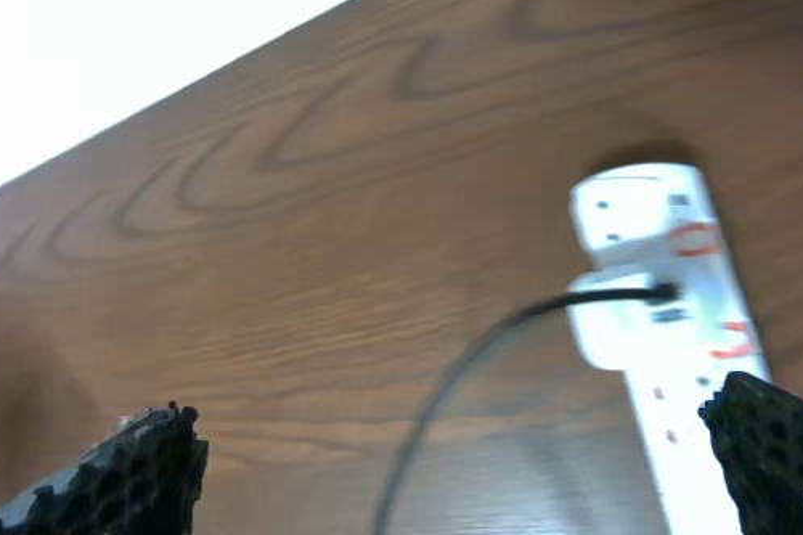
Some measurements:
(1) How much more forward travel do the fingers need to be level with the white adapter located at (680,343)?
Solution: The approach depth from the fingertips to the white adapter located at (680,343) is about 13.4 centimetres.
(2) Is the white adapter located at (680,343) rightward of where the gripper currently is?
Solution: Yes.
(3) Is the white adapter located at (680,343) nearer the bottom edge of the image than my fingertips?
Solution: No.
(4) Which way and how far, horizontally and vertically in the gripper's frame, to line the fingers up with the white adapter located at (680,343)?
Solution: To line the gripper up with the white adapter located at (680,343) in its own frame, it should move 11.7 centimetres right and 7.5 centimetres down.
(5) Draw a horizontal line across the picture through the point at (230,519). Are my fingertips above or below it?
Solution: In the picture, the fingertips are above the point at (230,519).
